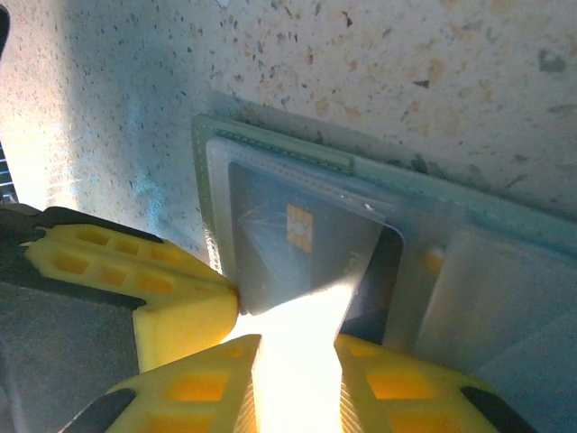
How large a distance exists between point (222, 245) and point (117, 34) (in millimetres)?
100

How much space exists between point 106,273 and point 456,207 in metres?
0.09

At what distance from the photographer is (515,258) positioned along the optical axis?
0.06 m

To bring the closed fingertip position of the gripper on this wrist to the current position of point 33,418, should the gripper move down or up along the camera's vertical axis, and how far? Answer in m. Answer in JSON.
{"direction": "down", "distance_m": 0.017}

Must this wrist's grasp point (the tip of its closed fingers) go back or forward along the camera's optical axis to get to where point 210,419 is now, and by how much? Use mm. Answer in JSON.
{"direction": "back", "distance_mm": 37}

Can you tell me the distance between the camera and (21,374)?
8.7cm

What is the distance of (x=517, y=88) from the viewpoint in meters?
0.06

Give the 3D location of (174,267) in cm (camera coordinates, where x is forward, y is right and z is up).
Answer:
(11.8, -3.9, -1.6)

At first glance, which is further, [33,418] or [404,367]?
[33,418]

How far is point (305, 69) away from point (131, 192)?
0.14m

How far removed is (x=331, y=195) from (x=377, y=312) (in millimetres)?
30

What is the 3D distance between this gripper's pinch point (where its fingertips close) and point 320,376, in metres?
0.02

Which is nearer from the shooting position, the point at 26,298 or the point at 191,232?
the point at 26,298

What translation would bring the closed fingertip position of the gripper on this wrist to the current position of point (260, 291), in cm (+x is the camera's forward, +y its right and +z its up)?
(2.1, -1.1, 1.1)

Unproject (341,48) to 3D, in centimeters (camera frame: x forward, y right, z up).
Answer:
(7.6, 1.1, 3.7)

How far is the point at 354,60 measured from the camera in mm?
75

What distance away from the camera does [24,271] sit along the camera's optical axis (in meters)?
0.09

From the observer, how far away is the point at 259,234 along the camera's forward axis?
10.7 centimetres

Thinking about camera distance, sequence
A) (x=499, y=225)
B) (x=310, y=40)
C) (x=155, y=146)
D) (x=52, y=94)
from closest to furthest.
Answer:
(x=499, y=225), (x=310, y=40), (x=155, y=146), (x=52, y=94)

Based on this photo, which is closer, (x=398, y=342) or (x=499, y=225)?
(x=499, y=225)

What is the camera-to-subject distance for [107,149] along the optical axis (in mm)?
191

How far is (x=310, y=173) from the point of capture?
8.5 centimetres

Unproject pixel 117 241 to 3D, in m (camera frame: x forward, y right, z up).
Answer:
(0.119, -0.059, -0.007)

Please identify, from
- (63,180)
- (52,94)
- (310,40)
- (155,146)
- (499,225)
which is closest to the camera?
(499,225)

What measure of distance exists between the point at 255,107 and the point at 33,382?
92 millimetres

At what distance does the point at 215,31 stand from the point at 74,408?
112 mm

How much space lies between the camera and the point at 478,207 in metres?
0.06
